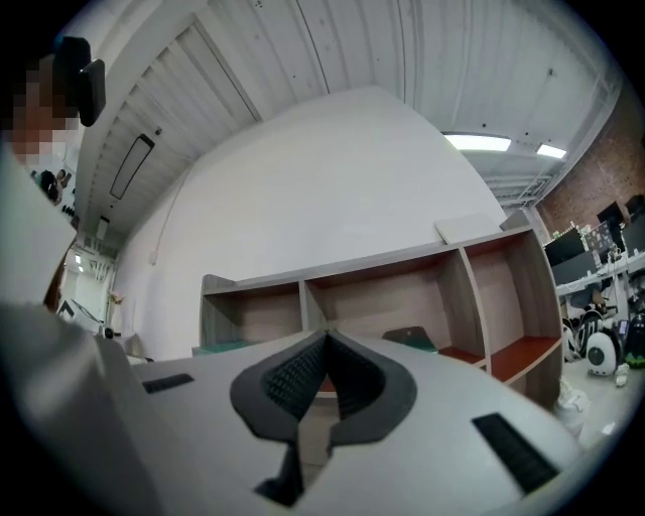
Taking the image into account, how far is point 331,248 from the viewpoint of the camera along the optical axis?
439 millimetres

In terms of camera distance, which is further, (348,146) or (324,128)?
(324,128)

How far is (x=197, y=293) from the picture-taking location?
53.4 centimetres

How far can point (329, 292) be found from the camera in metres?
0.390

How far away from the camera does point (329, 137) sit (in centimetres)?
64.6

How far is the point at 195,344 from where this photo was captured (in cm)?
45.6

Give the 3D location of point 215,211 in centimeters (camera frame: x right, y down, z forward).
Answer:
(-58.5, -23.9, 68.9)

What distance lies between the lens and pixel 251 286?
31.5cm

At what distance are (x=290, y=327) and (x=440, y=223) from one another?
1.671ft

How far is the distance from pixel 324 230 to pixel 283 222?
159 mm

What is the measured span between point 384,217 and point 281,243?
1.099ft

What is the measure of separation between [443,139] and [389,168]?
359 mm

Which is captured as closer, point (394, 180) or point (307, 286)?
point (307, 286)

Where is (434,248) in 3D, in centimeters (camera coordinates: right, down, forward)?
(20.0, -1.4, 24.2)

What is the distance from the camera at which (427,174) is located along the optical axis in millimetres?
436

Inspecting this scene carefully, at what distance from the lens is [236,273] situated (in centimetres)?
50.4

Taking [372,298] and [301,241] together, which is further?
[301,241]
